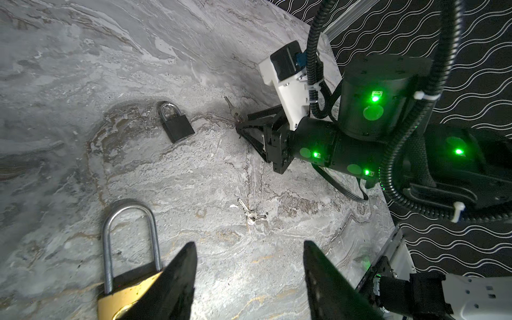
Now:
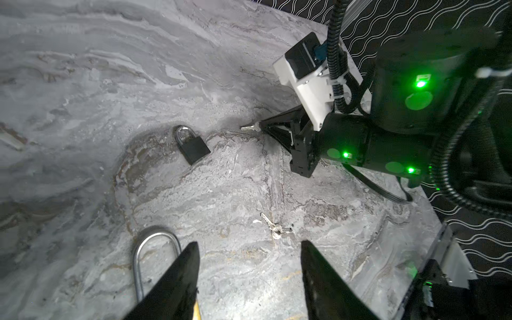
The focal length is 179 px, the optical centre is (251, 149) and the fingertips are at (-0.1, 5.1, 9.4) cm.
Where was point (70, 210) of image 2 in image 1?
[34, 171]
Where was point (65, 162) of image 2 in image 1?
[32, 119]
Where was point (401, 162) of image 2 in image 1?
[359, 164]
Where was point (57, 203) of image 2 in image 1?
[19, 162]
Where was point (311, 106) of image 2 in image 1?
[289, 107]
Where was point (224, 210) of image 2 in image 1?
[203, 191]
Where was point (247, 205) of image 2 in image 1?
[226, 190]
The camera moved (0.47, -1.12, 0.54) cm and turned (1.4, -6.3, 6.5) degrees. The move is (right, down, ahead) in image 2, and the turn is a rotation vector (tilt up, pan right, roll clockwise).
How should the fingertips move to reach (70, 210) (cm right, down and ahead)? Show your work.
Same point in image 1: (34, 171)
Lens distortion: small, but non-square pixels can throw off triangulation
Depth by eye ≈ 17.3 cm
Right of the camera ≈ -17.6 cm
Down from the camera ≈ 5.5 cm
From the fingertips = (right, down, depth) - fingertips = (-17.6, 5.5, 17.3) - (-0.1, 5.1, 9.4) = (-17.5, 0.4, 7.9) cm
Between the fingers? no
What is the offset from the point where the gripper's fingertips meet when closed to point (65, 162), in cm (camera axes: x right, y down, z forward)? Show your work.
Same point in image 1: (32, 119)
Lens distortion: small, but non-square pixels can throw off triangulation
Depth by eye ≈ 18.4 cm
Right of the camera ≈ -19.2 cm
Down from the camera ≈ 1.2 cm
From the fingertips = (right, down, depth) - fingertips = (-19.2, 1.2, 18.4) - (-0.1, 5.1, 9.4) = (-19.1, -3.9, 9.0) cm
Between the fingers? no
